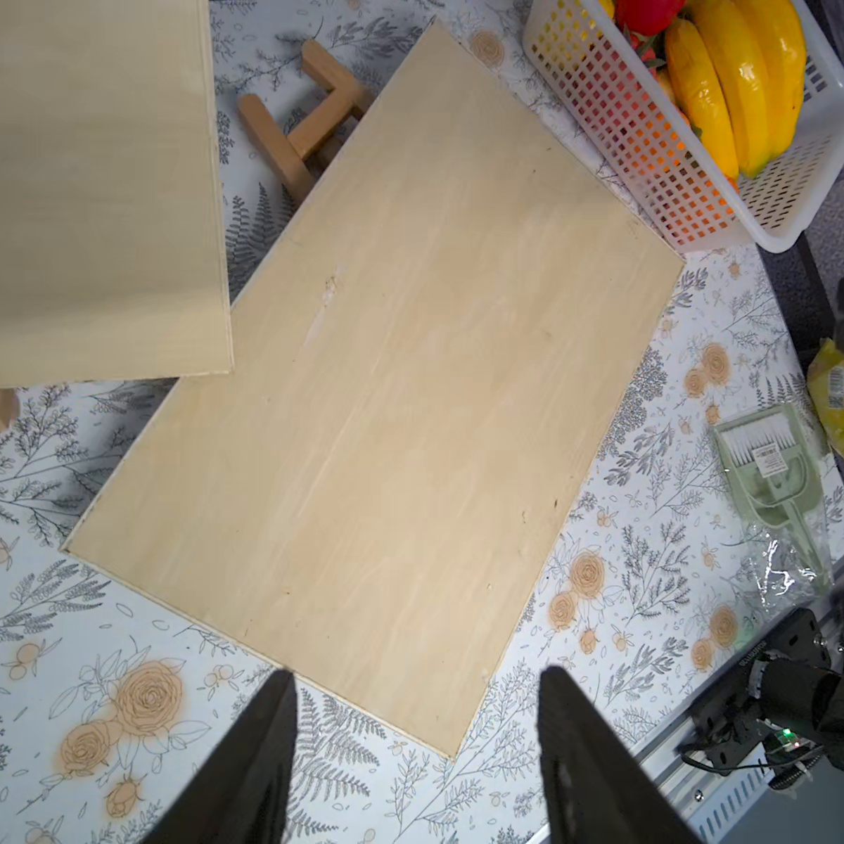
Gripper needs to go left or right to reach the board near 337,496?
left
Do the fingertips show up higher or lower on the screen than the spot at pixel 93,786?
higher
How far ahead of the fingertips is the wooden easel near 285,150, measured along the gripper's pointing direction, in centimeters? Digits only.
36.4
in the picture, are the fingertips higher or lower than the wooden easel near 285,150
lower
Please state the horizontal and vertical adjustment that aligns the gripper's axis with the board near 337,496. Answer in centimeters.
5.1 left and 10.4 down
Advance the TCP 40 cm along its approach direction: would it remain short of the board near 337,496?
no
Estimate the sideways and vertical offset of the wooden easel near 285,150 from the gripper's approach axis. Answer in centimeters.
10.0 left and 9.6 up
